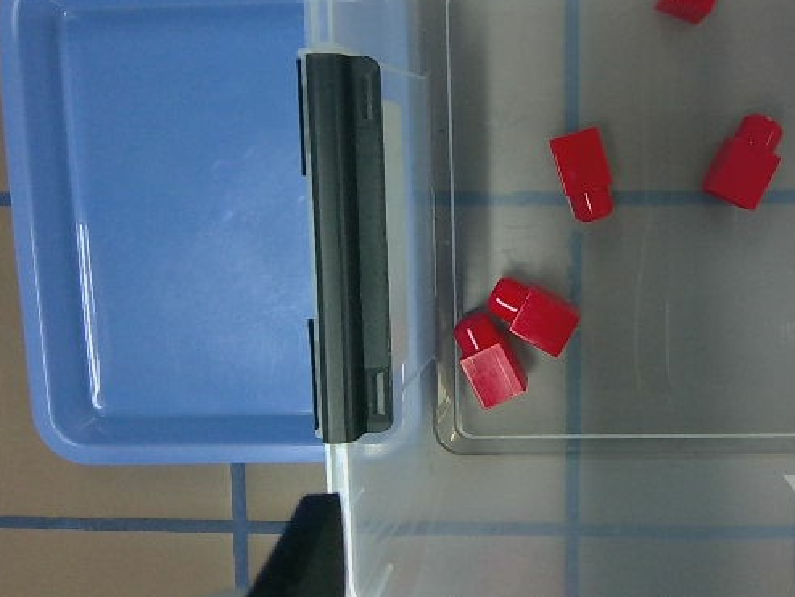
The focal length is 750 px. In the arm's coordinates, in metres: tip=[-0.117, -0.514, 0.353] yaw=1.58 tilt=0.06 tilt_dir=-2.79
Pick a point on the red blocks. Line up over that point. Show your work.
Red blocks: pixel (581, 174)
Spot straight below the gripper: (541, 298)
Error right in the picture ≈ 0.026 m
Error up in the picture ≈ 0.079 m
Picture right, in the arm's axes = (cos(yaw), sin(yaw)) = (cos(1.58), sin(1.58)) = (-0.009, 1.000)
Picture up, in the arm's axes = (-sin(yaw), cos(yaw)) = (-1.000, -0.009)
Move = error right × picture right + error up × picture up = 0.026 × (-0.009, 1.000) + 0.079 × (-1.000, -0.009) = (-0.079, 0.025) m
New position = tip + move = (-0.117, -0.514) + (-0.079, 0.025) = (-0.196, -0.489) m
Length of the move = √((-0.079)² + 0.025²) = 0.083 m
Lined up before moving (within 0.02 m)? 0.083 ≥ 0.02, so no
